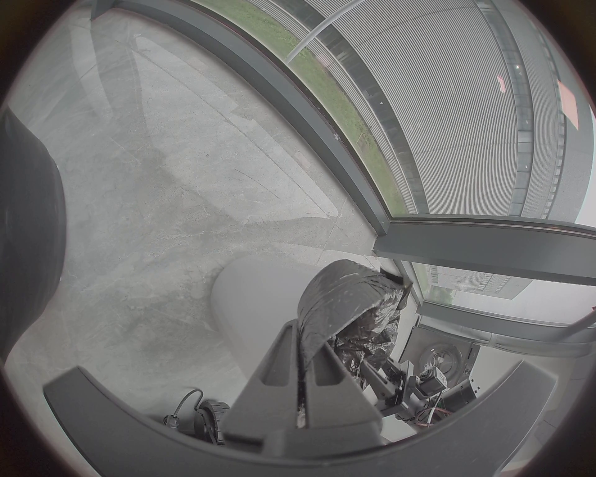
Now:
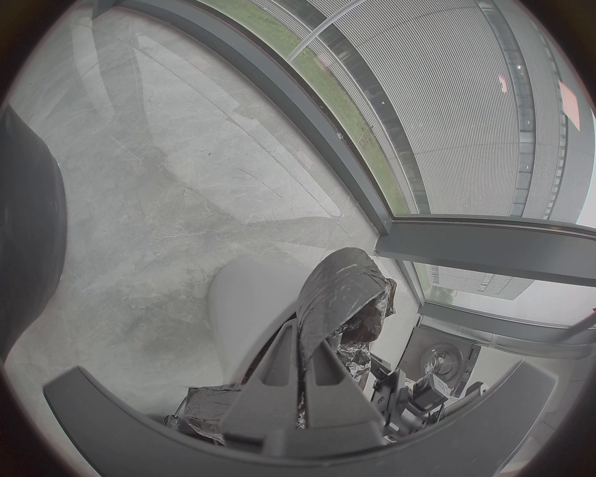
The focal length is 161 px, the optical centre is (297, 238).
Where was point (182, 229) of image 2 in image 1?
[181, 231]
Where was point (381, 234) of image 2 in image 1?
[379, 234]
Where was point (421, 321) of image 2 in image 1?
[420, 321]
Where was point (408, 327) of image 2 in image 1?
[407, 327]
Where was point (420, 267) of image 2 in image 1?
[418, 267]
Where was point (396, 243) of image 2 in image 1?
[394, 243]
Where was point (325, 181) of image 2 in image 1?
[323, 182]
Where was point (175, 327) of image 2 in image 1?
[173, 327]
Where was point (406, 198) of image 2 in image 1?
[405, 198]
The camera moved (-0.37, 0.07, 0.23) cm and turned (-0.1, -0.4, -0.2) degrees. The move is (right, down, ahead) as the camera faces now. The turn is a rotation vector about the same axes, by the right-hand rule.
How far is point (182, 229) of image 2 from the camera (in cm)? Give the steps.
Same point in image 1: (181, 231)
Lens distortion: too large to triangulate
Depth by eye: about 24.6 cm
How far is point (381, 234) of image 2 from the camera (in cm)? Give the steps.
Same point in image 1: (379, 234)
Lens distortion: small
Corrected for the turn = (379, 234) rotated by (0.1, 0.4, 0.2) degrees = (380, 234)
Parallax in x = 380 - 381 = -1 px, too small to triangulate
Depth by eye: about 61.7 cm
